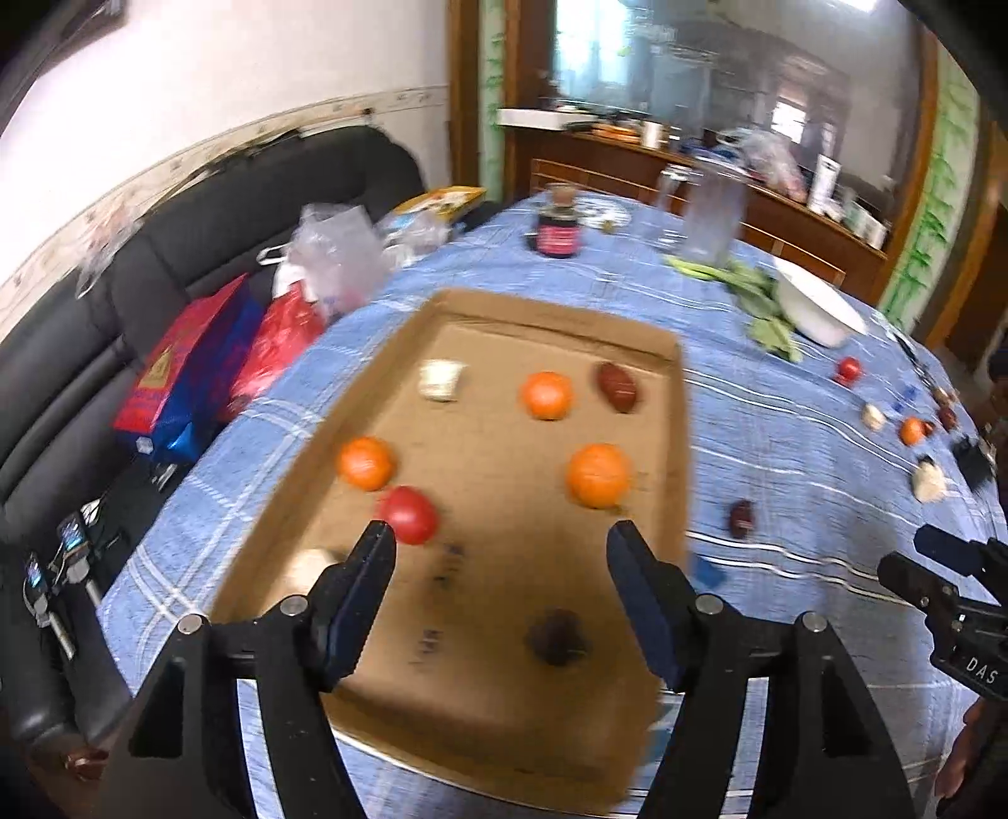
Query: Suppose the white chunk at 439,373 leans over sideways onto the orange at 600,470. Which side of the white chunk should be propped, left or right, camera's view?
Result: Right
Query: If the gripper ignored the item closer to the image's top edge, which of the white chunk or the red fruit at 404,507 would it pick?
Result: The red fruit
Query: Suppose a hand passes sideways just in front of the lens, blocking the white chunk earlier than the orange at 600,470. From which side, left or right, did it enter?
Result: Left
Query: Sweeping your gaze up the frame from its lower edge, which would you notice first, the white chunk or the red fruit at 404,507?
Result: The red fruit
